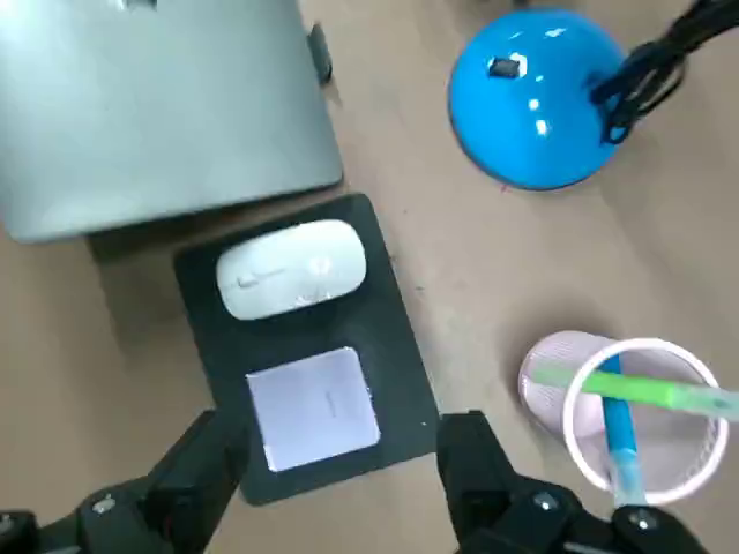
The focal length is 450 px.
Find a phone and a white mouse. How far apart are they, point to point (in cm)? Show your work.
Phone: at (313, 406), depth: about 34.2 cm
White mouse: at (292, 267), depth: about 32.2 cm
Offset across the image: about 10.7 cm
Depth offset = 34.2 - 32.2 = 2.0 cm
Total distance = sqrt(offset across the image^2 + depth offset^2) = sqrt(10.7^2 + 2.0^2) = 10.9 cm
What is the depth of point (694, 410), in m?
0.239
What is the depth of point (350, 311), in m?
0.345
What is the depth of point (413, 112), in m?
0.350
